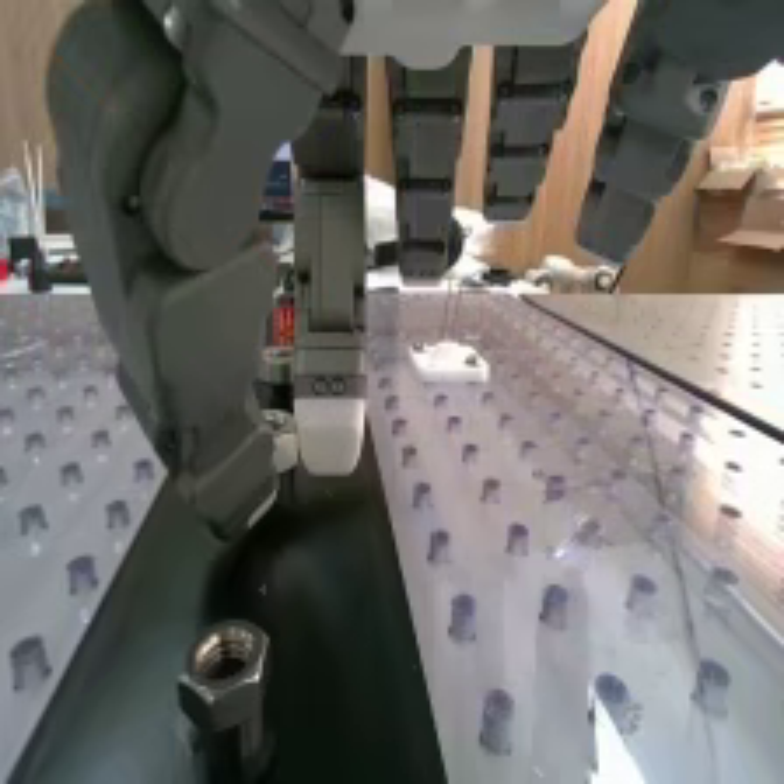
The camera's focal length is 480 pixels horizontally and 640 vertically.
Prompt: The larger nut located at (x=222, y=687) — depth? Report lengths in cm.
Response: 7.0 centimetres

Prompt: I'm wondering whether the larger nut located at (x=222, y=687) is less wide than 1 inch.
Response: yes

